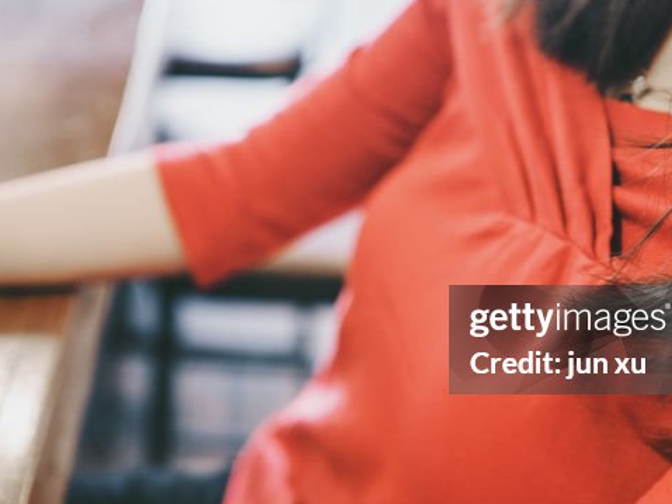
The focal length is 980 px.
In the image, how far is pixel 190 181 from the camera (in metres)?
1.05

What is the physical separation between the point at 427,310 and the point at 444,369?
2.4 inches

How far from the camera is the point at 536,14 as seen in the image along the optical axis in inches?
35.3

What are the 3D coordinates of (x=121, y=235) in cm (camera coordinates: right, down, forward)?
(-23, -2, 102)

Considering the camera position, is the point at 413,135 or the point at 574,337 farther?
the point at 413,135

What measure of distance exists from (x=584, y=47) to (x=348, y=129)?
0.28 metres

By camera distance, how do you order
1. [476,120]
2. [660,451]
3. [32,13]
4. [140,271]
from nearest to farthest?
1. [660,451]
2. [476,120]
3. [140,271]
4. [32,13]

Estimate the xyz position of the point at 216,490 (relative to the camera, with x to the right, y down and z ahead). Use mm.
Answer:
(-139, 275, 1151)

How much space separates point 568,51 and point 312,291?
0.60 m

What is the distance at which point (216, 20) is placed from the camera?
7.04 feet

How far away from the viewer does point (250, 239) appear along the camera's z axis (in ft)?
3.53

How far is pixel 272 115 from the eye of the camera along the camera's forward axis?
3.52ft

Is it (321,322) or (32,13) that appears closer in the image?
(32,13)

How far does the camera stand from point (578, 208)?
74 centimetres

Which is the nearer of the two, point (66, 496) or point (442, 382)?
point (442, 382)

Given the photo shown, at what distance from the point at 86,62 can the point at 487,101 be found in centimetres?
68

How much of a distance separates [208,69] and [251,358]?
808 mm

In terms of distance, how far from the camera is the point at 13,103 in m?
1.22

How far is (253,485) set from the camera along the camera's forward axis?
1.02m

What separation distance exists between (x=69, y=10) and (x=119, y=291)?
36.4 inches

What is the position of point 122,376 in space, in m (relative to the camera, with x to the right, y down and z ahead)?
(-0.53, 0.31, 2.46)

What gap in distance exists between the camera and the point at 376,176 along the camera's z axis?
109cm

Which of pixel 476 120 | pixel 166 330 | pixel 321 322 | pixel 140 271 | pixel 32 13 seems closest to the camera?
pixel 476 120
